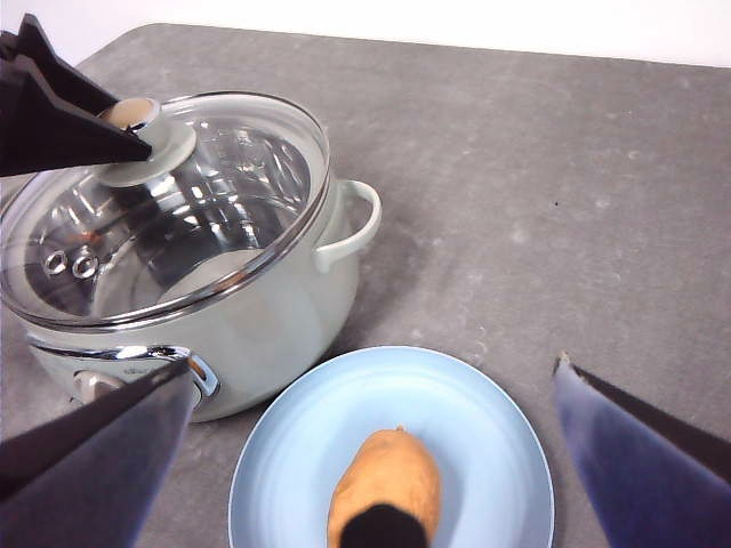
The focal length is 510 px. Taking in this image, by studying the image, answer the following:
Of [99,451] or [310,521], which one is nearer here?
[99,451]

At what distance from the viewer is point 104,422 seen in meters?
0.092

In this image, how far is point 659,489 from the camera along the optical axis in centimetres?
8.4

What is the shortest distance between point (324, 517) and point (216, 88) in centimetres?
61.4

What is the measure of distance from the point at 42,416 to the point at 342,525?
28.1 centimetres

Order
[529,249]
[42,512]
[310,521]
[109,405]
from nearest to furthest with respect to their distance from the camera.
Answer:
[42,512], [109,405], [310,521], [529,249]

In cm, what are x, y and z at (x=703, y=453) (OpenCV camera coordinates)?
(5.5, 3.0, 8.6)

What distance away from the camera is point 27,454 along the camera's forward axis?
0.266 ft

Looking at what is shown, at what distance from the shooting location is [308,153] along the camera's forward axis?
0.360 metres

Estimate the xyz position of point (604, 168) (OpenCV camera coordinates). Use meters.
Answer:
(0.231, -0.105, 0.519)

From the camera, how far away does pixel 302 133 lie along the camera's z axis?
373mm

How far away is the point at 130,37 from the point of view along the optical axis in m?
0.909

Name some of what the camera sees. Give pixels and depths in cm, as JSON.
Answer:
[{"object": "plate", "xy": [332, 434], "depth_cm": 36.8}]

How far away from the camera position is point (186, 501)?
1.158 feet

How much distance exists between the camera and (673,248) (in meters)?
0.443

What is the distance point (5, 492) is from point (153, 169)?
0.344 metres

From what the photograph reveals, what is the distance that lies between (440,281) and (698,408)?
21.0 cm

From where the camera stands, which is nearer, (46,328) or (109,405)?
(109,405)
